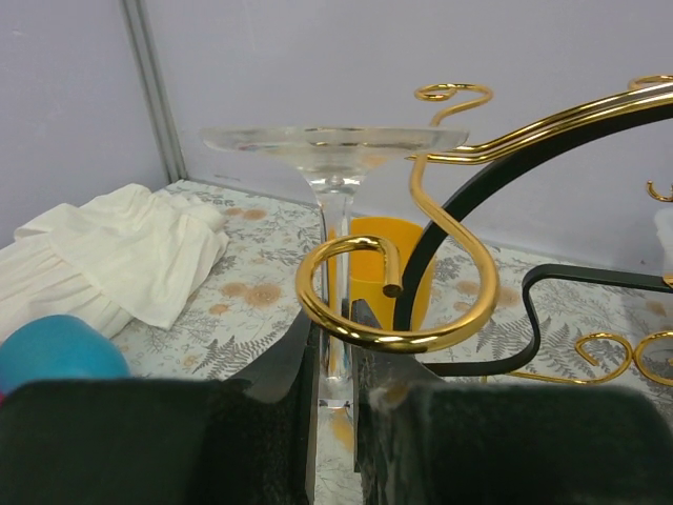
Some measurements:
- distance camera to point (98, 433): 3.2 cm
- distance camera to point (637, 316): 45.9 cm
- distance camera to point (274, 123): 69.4 cm
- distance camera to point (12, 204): 60.6 cm
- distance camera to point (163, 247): 52.9 cm
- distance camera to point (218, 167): 80.7 cm
